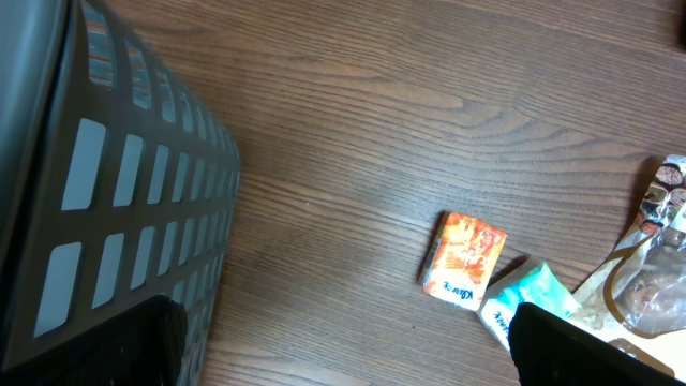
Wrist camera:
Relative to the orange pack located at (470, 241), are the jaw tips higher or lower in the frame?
Lower.
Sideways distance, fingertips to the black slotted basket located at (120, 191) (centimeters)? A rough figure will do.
8 cm to the left.
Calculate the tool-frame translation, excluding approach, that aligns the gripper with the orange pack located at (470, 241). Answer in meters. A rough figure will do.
0.11 m to the right / 0.10 m down.
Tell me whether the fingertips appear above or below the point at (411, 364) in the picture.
Above.
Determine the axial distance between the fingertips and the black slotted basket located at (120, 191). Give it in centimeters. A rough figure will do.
4 cm.
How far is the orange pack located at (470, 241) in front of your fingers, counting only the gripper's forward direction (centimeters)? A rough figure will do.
19 cm.
